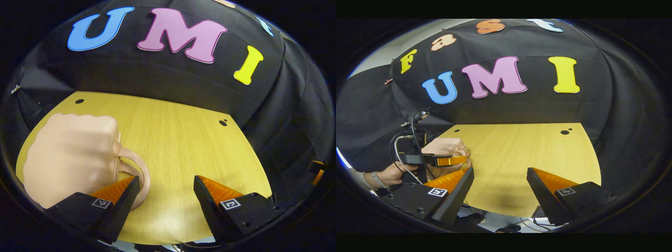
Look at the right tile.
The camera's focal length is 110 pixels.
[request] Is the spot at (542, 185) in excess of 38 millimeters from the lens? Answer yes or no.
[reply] Yes.
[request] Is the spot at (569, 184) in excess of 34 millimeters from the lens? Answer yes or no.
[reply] Yes.
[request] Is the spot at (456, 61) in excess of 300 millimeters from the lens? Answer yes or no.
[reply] Yes.
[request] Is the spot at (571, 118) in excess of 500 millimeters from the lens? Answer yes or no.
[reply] Yes.
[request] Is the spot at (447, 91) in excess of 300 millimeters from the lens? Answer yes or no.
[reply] Yes.
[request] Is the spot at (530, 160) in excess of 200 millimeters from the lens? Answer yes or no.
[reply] Yes.
